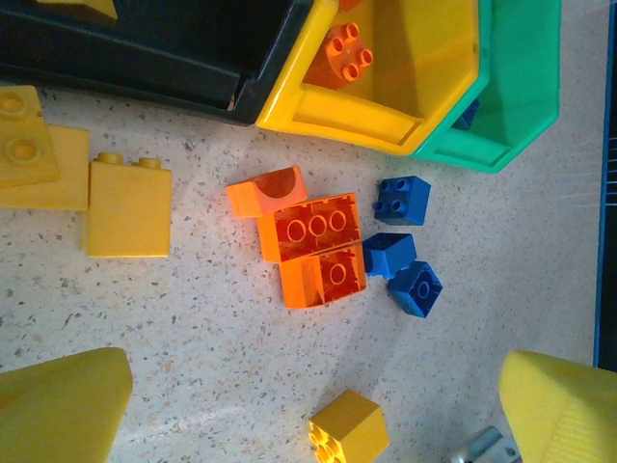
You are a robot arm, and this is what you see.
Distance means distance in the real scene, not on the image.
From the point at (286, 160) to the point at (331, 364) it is 14 centimetres.
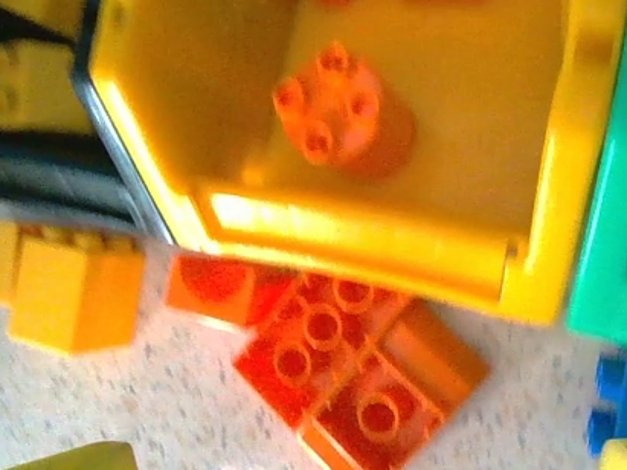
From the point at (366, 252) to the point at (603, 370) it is 7 centimetres.
